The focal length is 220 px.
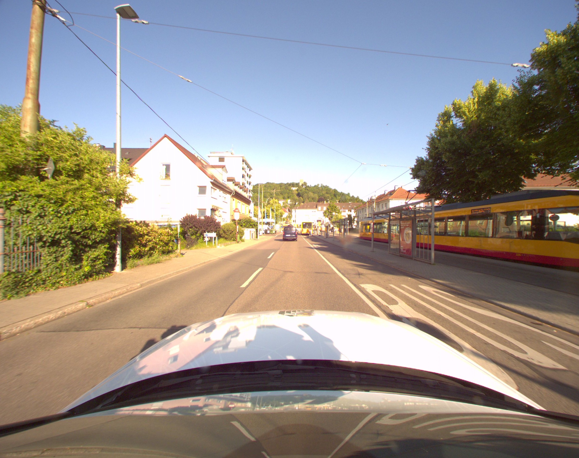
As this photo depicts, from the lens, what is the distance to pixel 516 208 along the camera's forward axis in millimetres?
10092

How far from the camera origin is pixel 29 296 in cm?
464

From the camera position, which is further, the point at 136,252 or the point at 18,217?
the point at 136,252

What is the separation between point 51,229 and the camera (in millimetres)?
5145

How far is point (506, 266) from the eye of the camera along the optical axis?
9.01 m

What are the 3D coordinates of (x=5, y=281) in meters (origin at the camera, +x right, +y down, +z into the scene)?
(-6.02, 1.11, 4.52)

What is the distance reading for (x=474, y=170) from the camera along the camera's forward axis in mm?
18942

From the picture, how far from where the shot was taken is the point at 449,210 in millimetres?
14490

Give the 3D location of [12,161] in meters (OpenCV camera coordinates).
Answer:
(-6.36, -1.48, 4.90)

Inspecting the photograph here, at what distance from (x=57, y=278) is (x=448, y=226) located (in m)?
18.7

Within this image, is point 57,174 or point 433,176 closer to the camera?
point 57,174

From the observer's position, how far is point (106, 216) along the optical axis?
6241 mm

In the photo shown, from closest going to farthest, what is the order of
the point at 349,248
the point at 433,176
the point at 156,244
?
the point at 156,244
the point at 349,248
the point at 433,176

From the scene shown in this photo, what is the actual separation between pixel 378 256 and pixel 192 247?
49.3 ft

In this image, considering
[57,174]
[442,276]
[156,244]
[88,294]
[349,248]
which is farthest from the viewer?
[349,248]

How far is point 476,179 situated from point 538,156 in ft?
15.4

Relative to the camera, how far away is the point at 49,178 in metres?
5.91

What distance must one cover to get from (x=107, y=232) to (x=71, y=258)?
3.31 feet

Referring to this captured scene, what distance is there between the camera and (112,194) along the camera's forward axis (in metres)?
6.67

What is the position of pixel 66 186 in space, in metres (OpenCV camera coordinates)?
(-5.94, -1.05, 5.67)

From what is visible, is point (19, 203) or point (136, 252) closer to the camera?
point (19, 203)

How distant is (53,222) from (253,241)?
22338 mm

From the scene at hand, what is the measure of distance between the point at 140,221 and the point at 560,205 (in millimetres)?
17078
